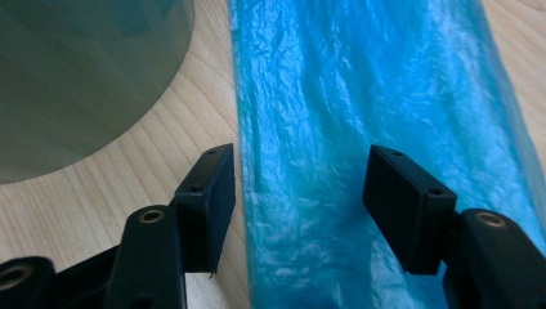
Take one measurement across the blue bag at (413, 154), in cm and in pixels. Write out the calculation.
True span ≈ 12.8 cm
Edges: (241, 154), (536, 154)
Span in pixels = 536 - 241 = 295 px
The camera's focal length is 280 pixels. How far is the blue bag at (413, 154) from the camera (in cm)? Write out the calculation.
Depth = focal length × true span / span in pixels = 280 × 12.8 / 295 = 12.1 cm
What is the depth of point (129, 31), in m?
0.091
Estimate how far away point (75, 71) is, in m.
0.084
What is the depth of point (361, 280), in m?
0.104
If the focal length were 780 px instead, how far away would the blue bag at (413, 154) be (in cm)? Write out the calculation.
Depth = focal length × true span / span in pixels = 780 × 12.8 / 295 = 33.8 cm
